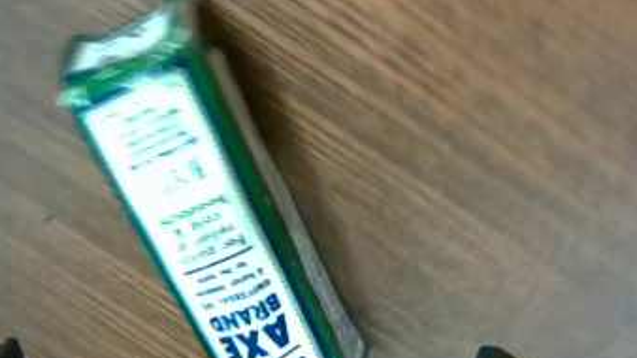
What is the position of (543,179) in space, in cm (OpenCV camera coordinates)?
(5.0, 0.0, 14.5)

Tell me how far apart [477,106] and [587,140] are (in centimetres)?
2.5

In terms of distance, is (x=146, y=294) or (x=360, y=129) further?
(x=146, y=294)

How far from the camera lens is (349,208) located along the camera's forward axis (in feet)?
0.50

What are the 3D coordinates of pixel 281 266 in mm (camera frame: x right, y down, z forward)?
(-8, 17, 122)

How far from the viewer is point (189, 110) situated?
0.362 feet

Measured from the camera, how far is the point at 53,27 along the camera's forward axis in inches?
5.58

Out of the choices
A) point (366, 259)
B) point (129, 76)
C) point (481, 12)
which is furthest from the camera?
point (366, 259)

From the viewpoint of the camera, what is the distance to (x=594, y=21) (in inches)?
5.23

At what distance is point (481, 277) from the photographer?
155 mm

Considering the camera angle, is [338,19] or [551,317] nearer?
[338,19]

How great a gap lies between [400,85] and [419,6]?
0.058 feet

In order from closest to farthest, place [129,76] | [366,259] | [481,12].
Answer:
[129,76], [481,12], [366,259]

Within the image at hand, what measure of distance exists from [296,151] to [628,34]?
75 mm

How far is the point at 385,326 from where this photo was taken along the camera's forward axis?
6.38 inches

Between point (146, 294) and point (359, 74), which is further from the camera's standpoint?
point (146, 294)

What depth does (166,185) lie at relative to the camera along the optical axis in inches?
4.54

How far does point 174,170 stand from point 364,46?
0.05 m

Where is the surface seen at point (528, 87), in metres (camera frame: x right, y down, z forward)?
(0.045, -0.020, 0.139)

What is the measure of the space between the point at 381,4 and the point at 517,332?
8.7cm

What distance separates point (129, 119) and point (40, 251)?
0.07 meters

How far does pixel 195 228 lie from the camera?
0.12 metres

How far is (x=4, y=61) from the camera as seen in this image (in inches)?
5.73
